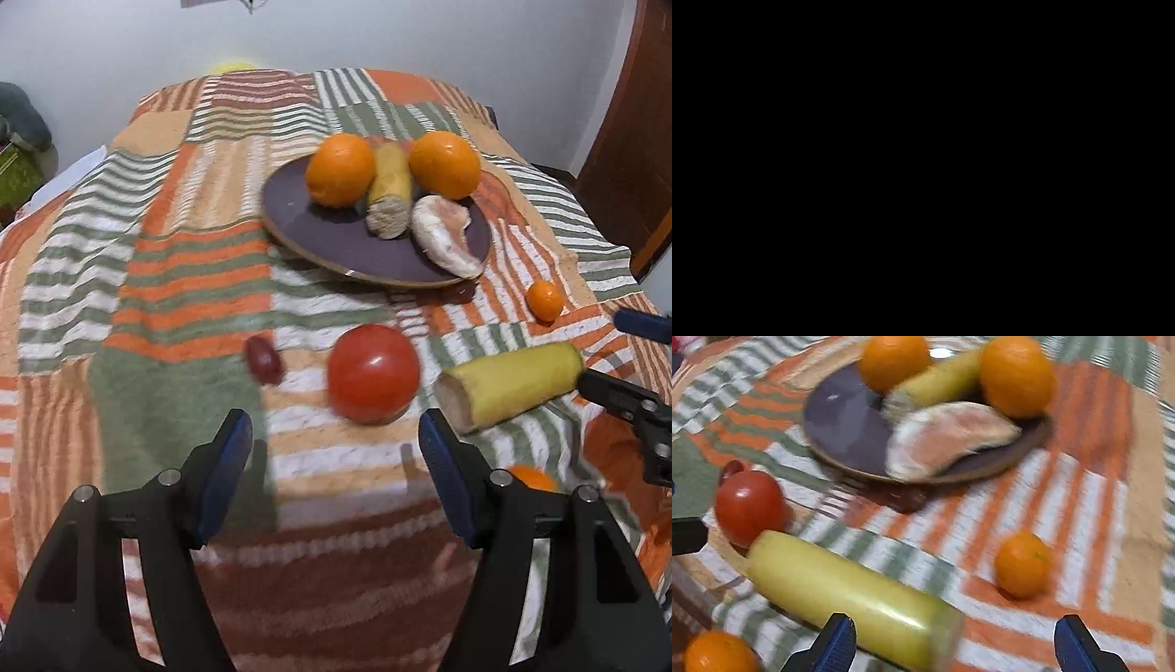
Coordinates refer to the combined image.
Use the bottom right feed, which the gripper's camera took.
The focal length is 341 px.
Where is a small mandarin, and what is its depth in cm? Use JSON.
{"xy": [1022, 563], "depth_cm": 16.8}
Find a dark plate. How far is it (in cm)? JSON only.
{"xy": [843, 425], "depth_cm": 24.4}
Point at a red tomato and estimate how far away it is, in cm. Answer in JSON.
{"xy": [751, 506], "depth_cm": 16.5}
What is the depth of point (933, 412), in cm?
22.0
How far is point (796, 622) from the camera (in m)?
0.153
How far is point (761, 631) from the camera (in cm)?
14.5
